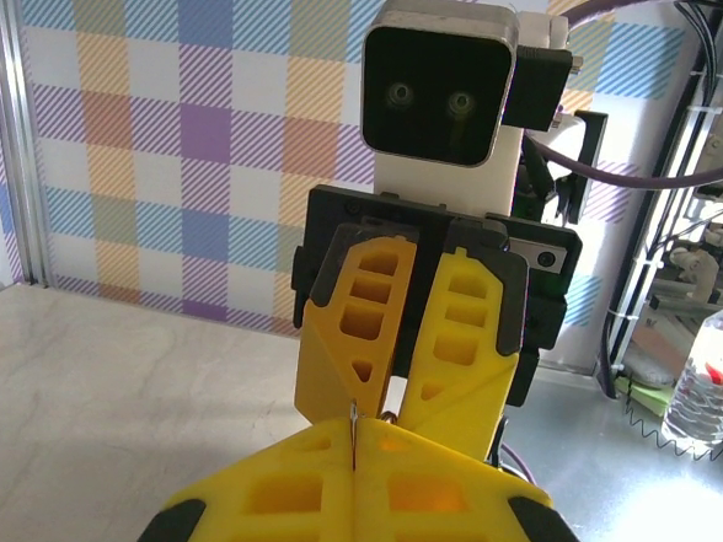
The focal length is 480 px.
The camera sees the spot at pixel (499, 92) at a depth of 0.13 m.
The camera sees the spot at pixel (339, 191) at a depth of 0.17 m.
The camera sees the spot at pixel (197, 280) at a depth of 0.88 m.
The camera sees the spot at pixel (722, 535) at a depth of 0.53 m.
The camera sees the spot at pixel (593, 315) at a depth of 0.77 m.
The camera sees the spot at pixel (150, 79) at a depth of 0.76 m.
